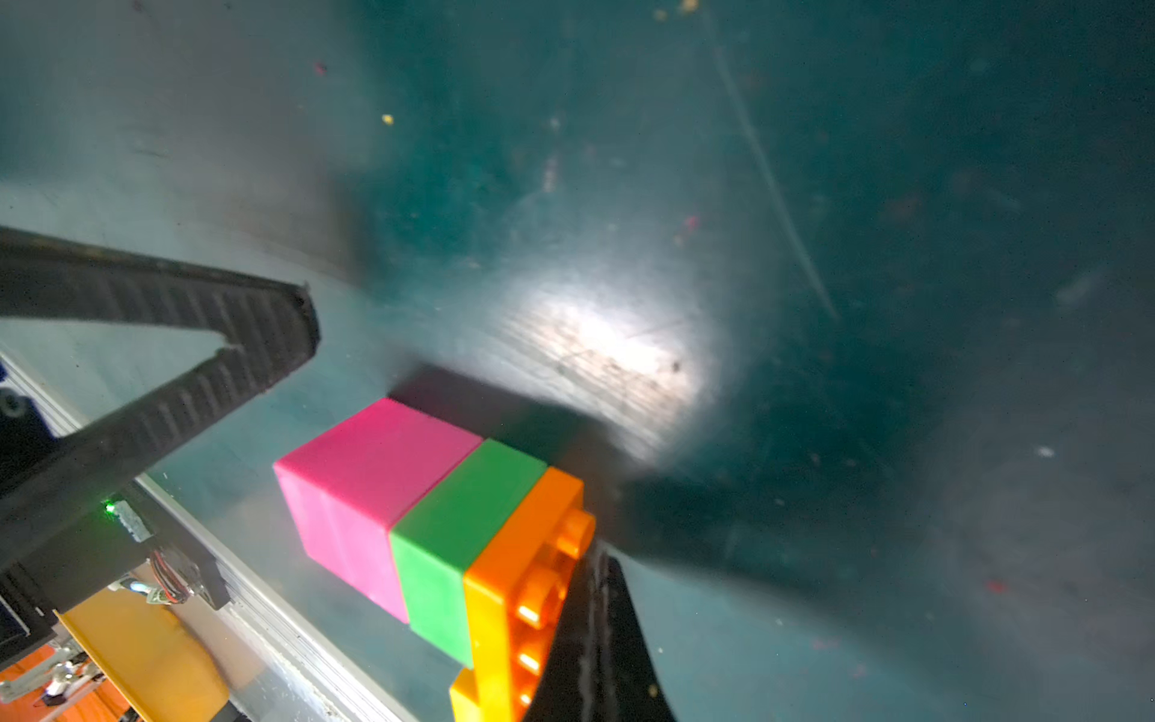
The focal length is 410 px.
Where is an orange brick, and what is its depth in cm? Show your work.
Pixel: (519, 575)
Edge pixels: (464, 579), (559, 614)
Span in pixels = √((559 - 464)² + (614 - 579)²) = 101 px
True span ≈ 2.0 cm
Depth = focal length × true span / span in pixels = 410 × 2.0 / 101 = 8.1 cm
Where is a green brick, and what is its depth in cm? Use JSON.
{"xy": [455, 520], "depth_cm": 8.8}
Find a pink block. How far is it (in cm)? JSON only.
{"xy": [367, 470], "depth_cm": 9.8}
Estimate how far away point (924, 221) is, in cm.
5.5
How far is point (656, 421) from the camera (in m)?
0.086
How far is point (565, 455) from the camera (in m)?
0.101
